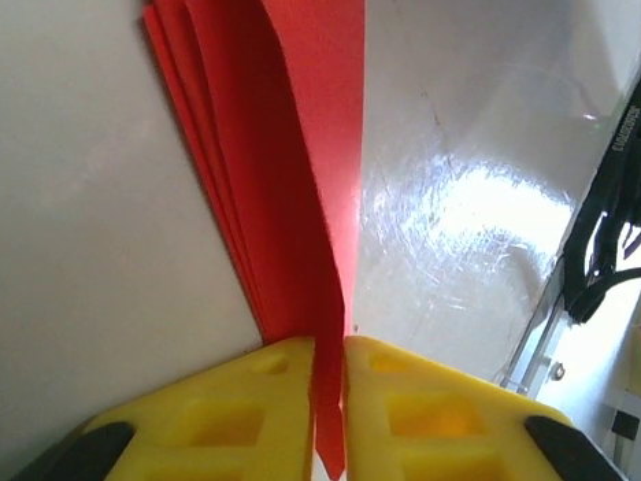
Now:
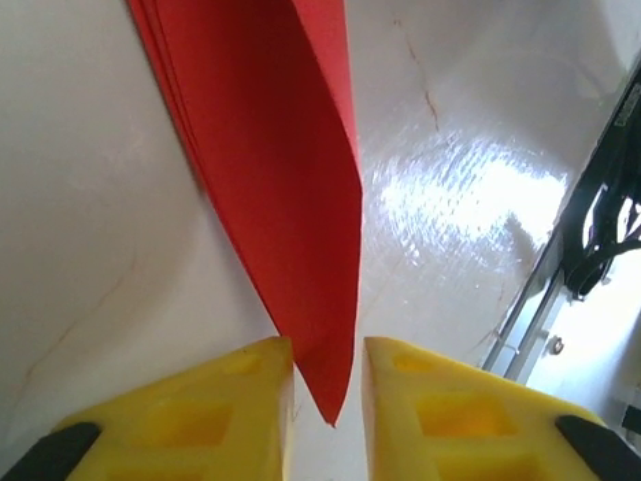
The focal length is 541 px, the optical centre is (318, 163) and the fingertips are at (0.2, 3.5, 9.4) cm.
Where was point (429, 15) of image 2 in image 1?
[453, 83]
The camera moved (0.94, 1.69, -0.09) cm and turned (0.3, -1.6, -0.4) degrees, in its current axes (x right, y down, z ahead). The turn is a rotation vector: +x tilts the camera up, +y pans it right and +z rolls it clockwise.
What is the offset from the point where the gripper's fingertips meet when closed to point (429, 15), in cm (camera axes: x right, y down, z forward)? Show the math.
Same point in image 1: (453, 83)
Lens distortion: small
With the camera's turn undone = (453, 83) rotated by (-0.3, 1.6, 0.4) degrees = (470, 86)
Shift in y = 86 − 15 = 71 px
Pixels from centre = 86 − 163 = -77 px
Depth = (focal length × move down − pixels from centre × move ahead) ÷ shift = (541 × 1.69 − (-77) × (-0.09)) ÷ 71 = (914.29 − 6.93) ÷ 71 = 907.36 ÷ 71 = 12.8 cm
Right of the camera = (x − centre x) × depth ÷ focal length = (429 − 318) × 12.8 ÷ 541 = 2.6 cm
Down from the camera = (y − centre y) × depth ÷ focal length = (15 − 163) × 12.8 ÷ 541 = -3.5 cm
Offset = (right, down, depth) − fingertips = (2.6, -3.5, 12.8) − (0.2, 3.5, 9.4) = (2.4, -7.0, 3.4) cm
Would closing now pinch that exact spot? no
